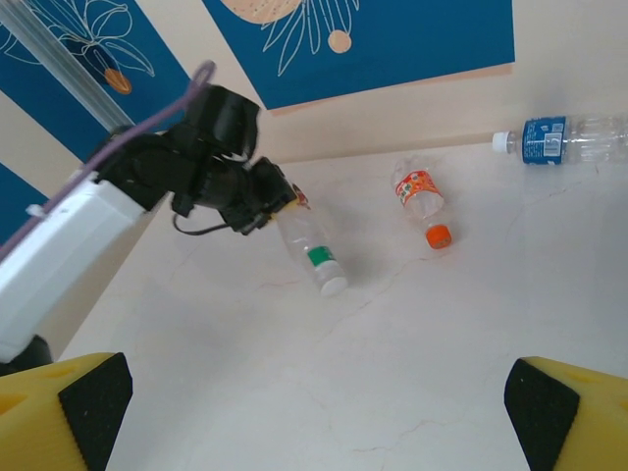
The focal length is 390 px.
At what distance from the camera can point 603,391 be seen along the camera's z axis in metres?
0.072

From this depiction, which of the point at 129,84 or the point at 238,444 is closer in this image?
the point at 238,444

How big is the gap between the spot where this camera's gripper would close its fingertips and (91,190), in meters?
0.314

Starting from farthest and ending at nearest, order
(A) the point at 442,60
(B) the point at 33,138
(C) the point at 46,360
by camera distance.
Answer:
(B) the point at 33,138, (A) the point at 442,60, (C) the point at 46,360

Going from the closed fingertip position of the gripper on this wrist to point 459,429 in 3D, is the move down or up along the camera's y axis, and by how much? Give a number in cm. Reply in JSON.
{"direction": "down", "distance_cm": 16.4}

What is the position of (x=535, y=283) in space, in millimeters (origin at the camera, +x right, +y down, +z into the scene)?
(261, 56, 448)

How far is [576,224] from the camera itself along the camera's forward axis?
47.1 cm

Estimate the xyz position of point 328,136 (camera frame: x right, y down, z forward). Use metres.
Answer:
(0.030, -0.186, 0.727)

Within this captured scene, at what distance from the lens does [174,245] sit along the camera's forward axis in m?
0.806

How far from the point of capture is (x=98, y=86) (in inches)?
32.41

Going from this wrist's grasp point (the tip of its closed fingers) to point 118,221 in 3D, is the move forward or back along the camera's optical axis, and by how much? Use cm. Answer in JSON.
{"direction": "forward", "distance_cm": 25.5}

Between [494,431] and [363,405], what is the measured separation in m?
0.138

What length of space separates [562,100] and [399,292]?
0.351 m

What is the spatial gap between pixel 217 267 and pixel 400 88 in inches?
17.19

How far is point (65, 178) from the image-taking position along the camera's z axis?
2.626 ft

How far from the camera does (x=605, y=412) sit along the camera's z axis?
65 millimetres

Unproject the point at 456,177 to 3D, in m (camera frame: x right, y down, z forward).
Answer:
(0.225, -0.091, 0.597)

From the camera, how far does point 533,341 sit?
1.346 ft

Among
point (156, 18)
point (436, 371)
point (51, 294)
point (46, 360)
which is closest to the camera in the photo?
point (51, 294)

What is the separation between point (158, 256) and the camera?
0.807 meters

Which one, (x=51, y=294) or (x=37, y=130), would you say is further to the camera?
(x=37, y=130)

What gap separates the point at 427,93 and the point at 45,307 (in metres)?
0.559

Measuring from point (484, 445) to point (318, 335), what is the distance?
233mm

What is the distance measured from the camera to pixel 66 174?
80.2cm

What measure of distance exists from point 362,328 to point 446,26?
41.1cm

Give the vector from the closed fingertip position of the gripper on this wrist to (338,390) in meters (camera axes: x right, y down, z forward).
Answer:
(0.030, 0.154, 0.374)

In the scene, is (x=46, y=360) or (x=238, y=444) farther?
(x=238, y=444)
